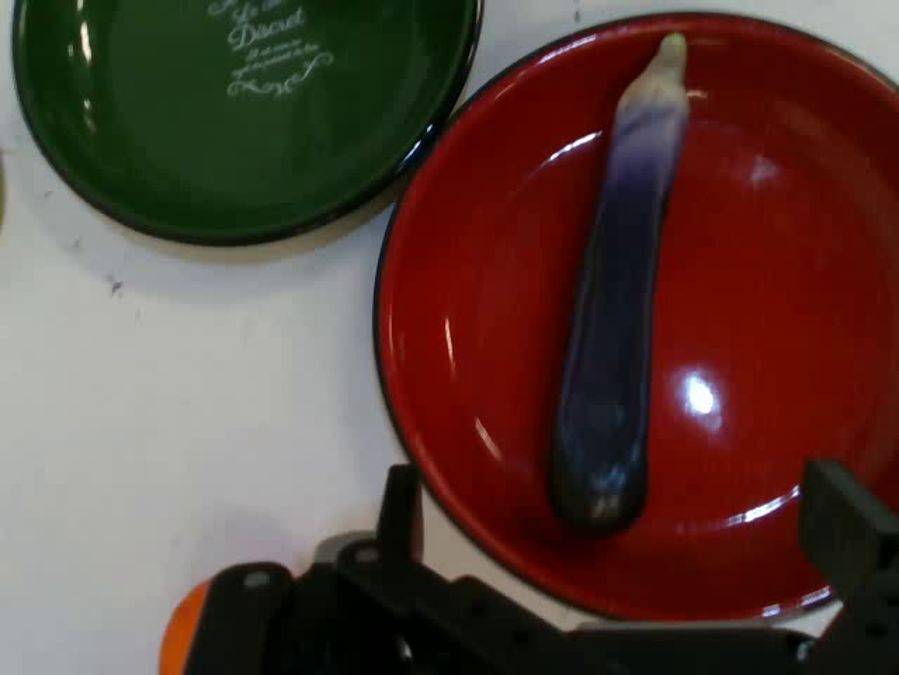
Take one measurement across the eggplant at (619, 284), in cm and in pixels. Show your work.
Physical span ≈ 18.9 cm
Opposite edges: (592, 533), (643, 69)
Apparent span = √((643 - 592)² + (533 - 69)²) = 467 px
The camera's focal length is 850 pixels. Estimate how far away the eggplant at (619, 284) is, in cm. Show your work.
Depth = focal length · physical span / apparent span = 850 · 18.9 / 467 = 34.4 cm
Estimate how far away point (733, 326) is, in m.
0.36
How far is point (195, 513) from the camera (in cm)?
38.6
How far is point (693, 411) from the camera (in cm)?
35.8
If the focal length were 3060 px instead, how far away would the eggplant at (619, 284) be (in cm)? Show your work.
Depth = focal length · physical span / apparent span = 3060 · 18.9 / 467 = 123.8 cm
